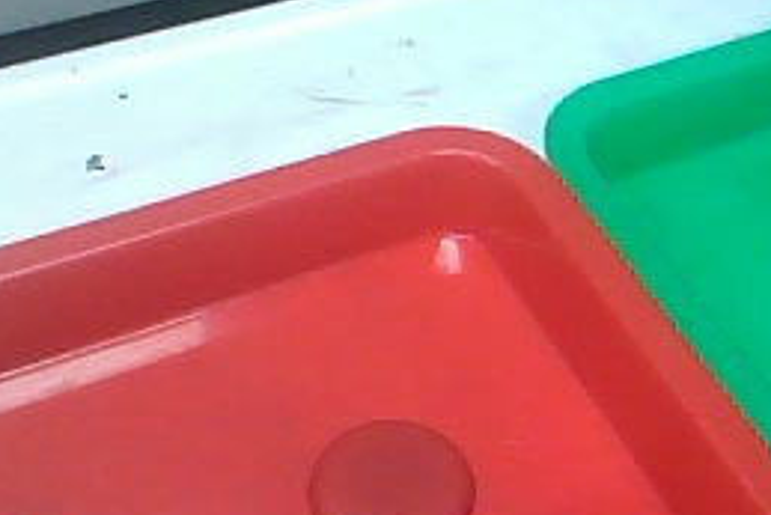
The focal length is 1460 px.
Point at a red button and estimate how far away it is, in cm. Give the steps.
Location: (391, 489)
Edges: (311, 495), (474, 495)
Size in pixels = 474 - 311 = 163 px
Actual size ~ 3.7 cm
Distance from the camera = focal length * actual size / size in pixels = 1460 * 3.7 / 163 = 33.1 cm
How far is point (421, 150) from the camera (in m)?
0.478
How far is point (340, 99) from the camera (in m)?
0.538
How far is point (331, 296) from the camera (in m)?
0.470
